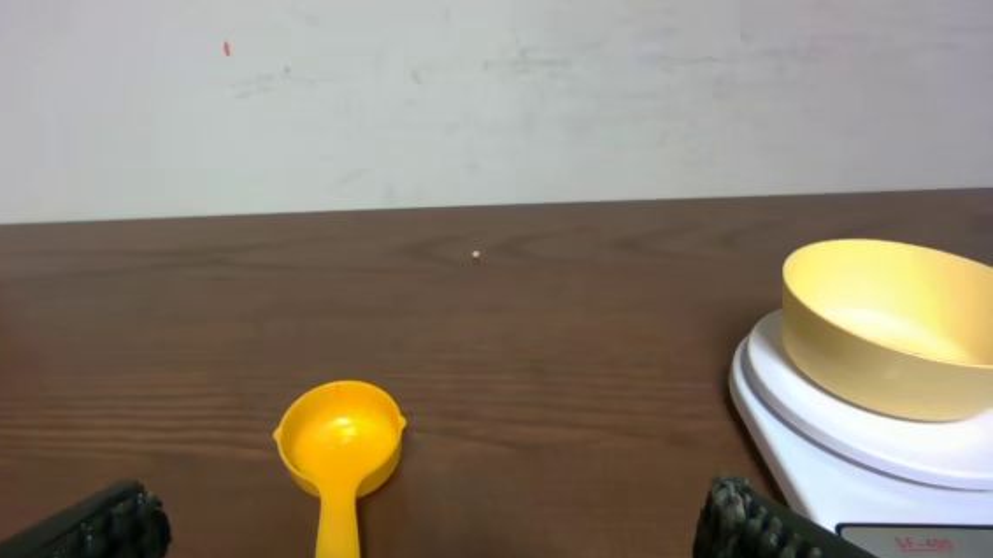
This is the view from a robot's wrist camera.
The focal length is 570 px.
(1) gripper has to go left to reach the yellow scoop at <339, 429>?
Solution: Yep
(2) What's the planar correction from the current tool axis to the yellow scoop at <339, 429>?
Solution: Left 5.4 centimeters, down 12.5 centimeters
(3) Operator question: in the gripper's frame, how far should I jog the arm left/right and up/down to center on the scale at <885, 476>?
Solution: Right 21.2 centimeters, down 11.3 centimeters
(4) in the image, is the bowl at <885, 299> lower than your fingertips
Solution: Nope
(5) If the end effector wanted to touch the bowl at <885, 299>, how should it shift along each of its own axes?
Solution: Right 26.3 centimeters, down 6.4 centimeters, forward 23.1 centimeters
